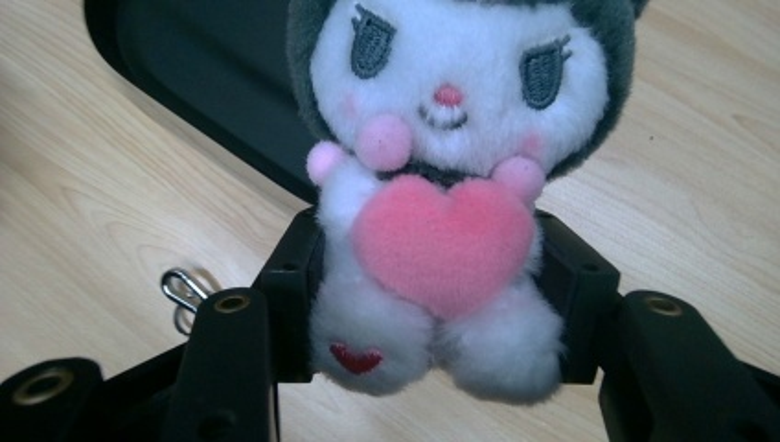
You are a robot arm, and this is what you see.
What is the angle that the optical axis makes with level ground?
about 81°
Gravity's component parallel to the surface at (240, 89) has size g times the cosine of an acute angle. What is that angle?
about 88°
